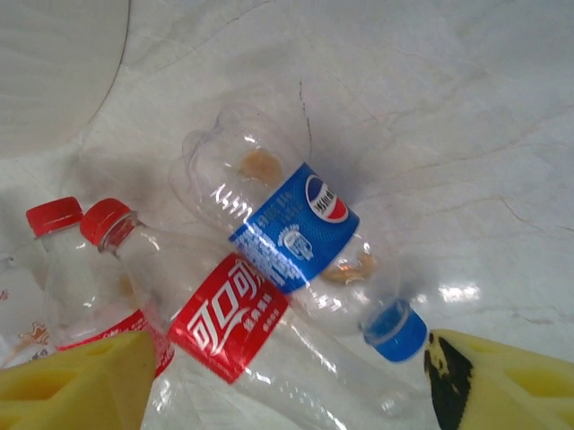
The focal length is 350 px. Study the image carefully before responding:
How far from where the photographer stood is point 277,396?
197 mm

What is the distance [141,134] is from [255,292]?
12.7 cm

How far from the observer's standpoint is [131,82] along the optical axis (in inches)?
8.65

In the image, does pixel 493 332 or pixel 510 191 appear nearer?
pixel 510 191

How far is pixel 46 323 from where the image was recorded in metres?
0.224

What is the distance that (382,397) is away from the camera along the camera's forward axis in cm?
23.4

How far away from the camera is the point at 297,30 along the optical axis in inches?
7.43

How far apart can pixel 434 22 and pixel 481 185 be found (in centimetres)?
8.7

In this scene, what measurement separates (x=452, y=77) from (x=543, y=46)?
0.040 metres

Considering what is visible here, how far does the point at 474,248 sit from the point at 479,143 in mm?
58

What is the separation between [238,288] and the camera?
0.621 feet

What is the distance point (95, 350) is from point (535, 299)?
21.7cm

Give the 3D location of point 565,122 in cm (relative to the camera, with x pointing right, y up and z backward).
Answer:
(13.8, 4.6, -17.0)

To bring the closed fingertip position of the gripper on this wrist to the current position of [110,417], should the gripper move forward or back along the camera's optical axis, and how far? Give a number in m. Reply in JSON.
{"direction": "back", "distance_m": 0.020}

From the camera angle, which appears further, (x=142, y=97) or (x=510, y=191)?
(x=142, y=97)

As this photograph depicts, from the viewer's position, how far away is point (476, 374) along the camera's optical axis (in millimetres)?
69

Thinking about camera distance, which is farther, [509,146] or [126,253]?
[126,253]

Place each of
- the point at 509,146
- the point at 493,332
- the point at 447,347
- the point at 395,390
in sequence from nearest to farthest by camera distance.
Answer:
the point at 447,347 → the point at 509,146 → the point at 493,332 → the point at 395,390

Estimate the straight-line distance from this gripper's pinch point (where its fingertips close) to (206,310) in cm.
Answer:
9.9

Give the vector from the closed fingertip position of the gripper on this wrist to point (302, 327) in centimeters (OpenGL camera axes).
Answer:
(1.1, -3.5, -13.0)

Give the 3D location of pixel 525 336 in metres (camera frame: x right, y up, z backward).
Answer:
(0.140, -0.069, -0.201)

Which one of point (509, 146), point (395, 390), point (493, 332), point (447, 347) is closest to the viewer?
point (447, 347)

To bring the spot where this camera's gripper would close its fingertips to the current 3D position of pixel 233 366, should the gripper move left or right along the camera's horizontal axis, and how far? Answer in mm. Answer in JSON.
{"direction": "left", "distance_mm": 27}

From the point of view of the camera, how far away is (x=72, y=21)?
21.4 centimetres

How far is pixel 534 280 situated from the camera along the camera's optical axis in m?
0.192

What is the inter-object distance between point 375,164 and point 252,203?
77 mm

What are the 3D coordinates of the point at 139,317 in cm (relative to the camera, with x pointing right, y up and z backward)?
(-9.3, -6.6, -22.7)
